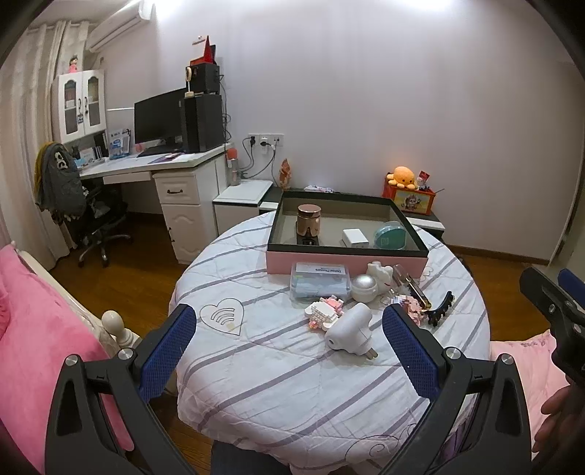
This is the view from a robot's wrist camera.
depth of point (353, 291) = 31.8 cm
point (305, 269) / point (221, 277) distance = 14.1 cm
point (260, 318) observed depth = 29.8 cm
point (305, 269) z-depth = 34.3 cm
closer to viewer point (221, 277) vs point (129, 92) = Point (221, 277)
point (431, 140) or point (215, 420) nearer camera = Point (215, 420)
